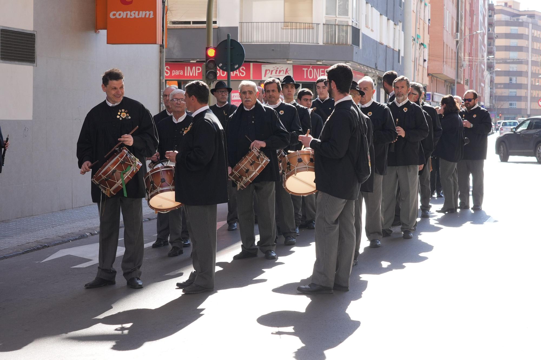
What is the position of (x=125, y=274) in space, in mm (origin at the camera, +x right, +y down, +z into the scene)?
(-1515, 986, 7289)

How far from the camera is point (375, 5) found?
39812mm

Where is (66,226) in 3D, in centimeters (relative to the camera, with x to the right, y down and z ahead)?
(-330, 76, 1136)

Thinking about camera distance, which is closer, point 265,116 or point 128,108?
point 128,108

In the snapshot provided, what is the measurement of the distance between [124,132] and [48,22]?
6815 millimetres

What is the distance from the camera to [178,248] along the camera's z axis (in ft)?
29.6

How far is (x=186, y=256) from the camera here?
29.2 feet

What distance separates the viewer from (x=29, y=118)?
12.6 metres

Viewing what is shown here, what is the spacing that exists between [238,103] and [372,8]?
12.2m

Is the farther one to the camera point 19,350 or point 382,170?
point 382,170

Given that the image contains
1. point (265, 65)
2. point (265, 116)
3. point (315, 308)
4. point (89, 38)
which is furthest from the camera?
point (265, 65)

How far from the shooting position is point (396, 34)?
1836 inches

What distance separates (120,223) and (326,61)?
23.5 meters

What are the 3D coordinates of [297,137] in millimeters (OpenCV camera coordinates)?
(358, -575, 9414)

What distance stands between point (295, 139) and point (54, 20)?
625 cm

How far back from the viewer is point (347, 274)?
23.0ft

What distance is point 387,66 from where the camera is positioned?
42.8 meters

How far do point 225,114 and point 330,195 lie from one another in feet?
14.8

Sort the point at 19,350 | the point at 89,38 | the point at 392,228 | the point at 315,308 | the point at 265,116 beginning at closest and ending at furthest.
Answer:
the point at 19,350 < the point at 315,308 < the point at 265,116 < the point at 392,228 < the point at 89,38

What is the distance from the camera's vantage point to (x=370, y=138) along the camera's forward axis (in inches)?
312

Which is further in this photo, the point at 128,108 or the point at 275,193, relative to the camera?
the point at 275,193

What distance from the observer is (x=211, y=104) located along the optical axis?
22.2 metres

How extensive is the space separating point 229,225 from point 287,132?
2632 mm
